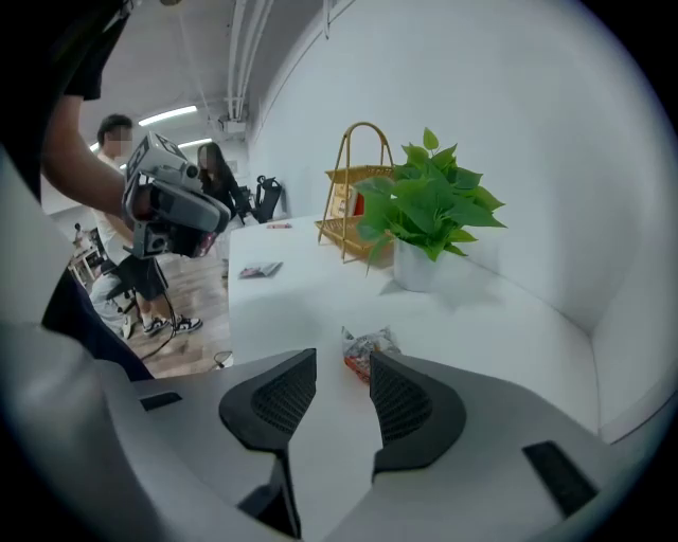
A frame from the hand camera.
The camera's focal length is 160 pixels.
What's the distance from my viewpoint to the crinkled snack packet at (x=366, y=350)? Roughly is fine. 171 millimetres
Which is closer: pixel (x=265, y=221), pixel (x=425, y=226)? Pixel (x=425, y=226)
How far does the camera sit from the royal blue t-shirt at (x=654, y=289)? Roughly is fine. I don't see a royal blue t-shirt.
Give me the range from the camera to pixel (x=239, y=342). Roughly is fine. 201 millimetres
